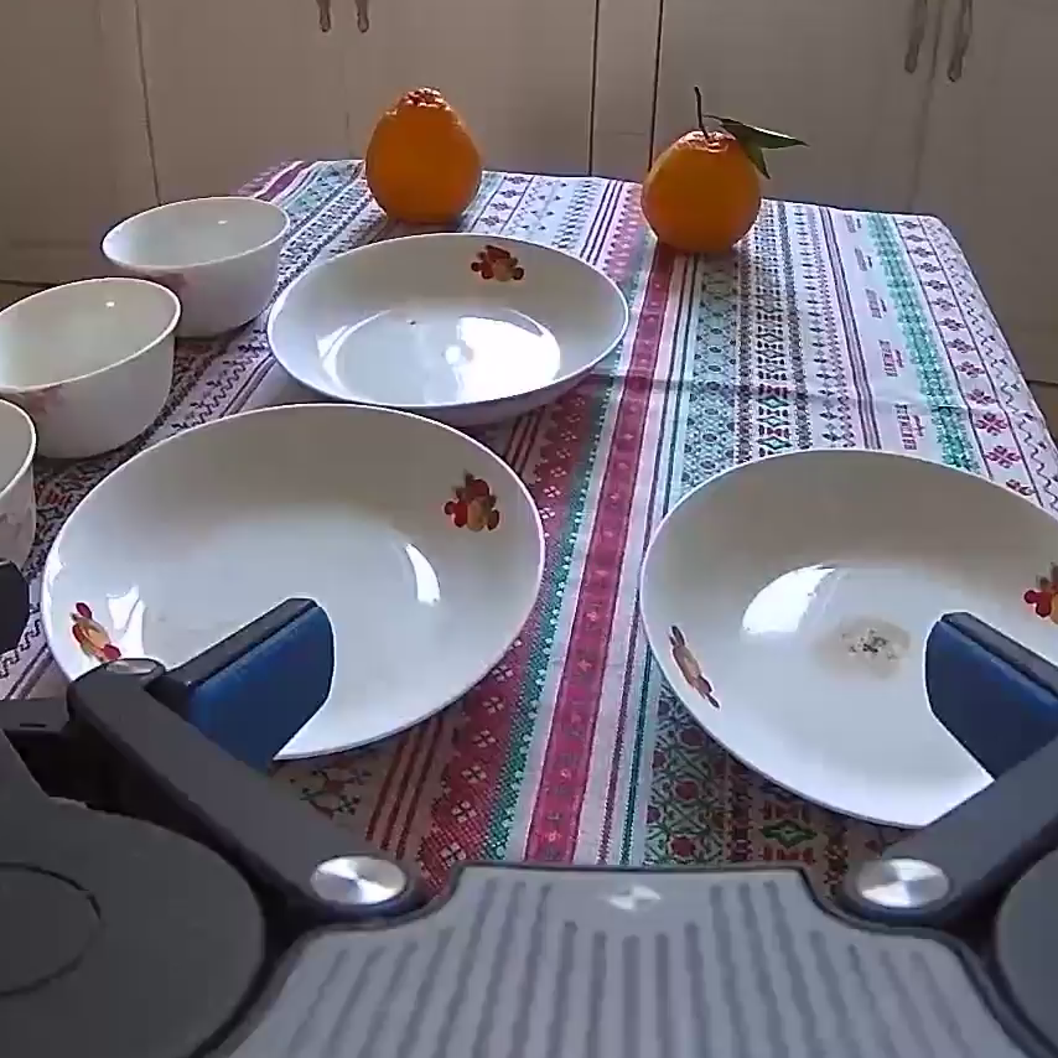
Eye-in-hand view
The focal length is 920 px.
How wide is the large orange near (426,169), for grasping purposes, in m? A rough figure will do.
0.08 m
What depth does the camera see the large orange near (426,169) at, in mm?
578 mm
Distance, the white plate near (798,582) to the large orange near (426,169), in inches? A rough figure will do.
15 in
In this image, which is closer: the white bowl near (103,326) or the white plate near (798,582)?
The white plate
